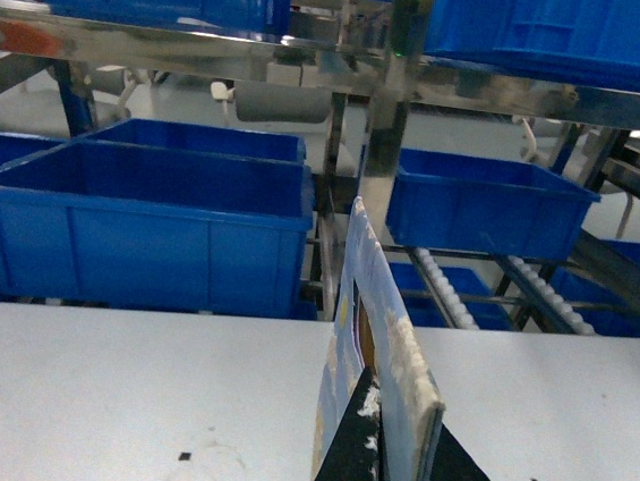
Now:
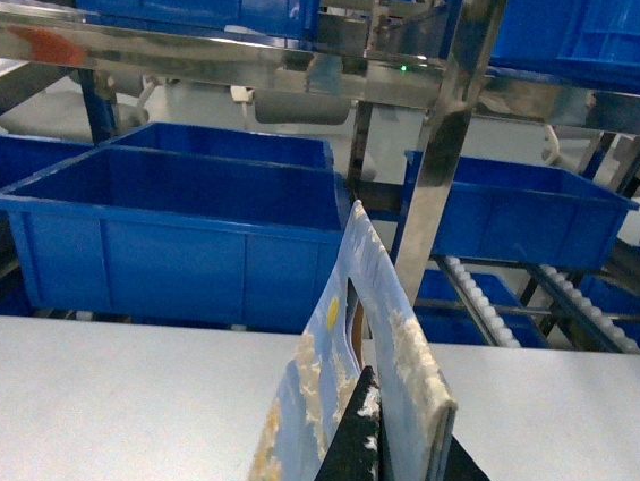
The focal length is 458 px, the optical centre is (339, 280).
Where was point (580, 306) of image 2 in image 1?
[543, 294]
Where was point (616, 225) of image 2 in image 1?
[580, 217]
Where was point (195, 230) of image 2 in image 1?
[159, 218]
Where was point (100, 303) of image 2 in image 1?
[68, 289]
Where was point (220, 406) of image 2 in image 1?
[179, 384]
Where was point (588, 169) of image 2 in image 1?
[557, 164]
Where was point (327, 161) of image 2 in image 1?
[299, 155]
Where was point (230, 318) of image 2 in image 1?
[197, 302]
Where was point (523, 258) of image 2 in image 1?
[492, 249]
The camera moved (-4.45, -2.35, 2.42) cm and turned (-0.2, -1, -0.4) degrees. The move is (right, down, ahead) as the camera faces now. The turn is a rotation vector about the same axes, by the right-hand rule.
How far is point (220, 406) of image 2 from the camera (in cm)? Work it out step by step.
Match in image 1: (179, 384)
Lens distortion: small
Corrected for the turn = (179, 384) rotated by (0.2, 1, 0.4) degrees = (187, 381)
Disparity in x = 187 - 220 = -33 px
Pixels from centre = 187 - 339 = -152 px
Depth = (focal length · move right - pixels from centre · move ahead) / disparity = (458 · (-4.45) - (-152) · 2.42) / (-33) = (-2038.1 - (-367.84)) / (-33) = -1670.26 / (-33) = 50.6 cm
